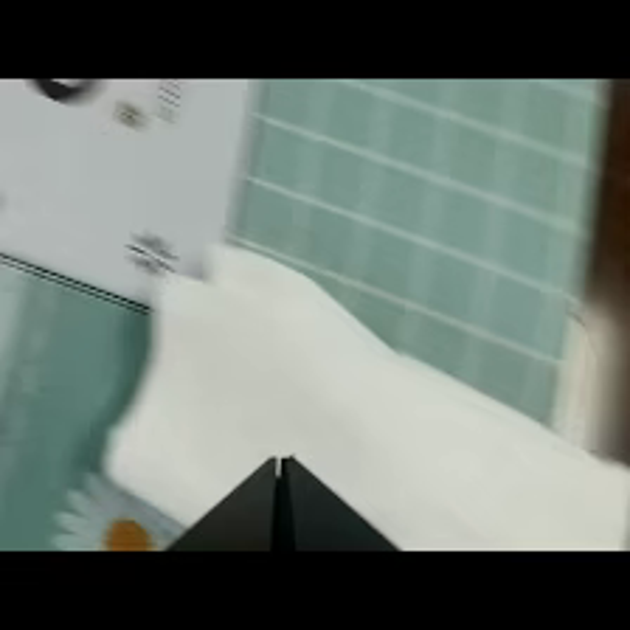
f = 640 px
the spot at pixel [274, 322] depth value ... 452 mm
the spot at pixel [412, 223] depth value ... 501 mm
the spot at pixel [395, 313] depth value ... 491 mm
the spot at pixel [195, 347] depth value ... 447 mm
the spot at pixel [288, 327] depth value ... 452 mm
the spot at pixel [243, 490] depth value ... 166 mm
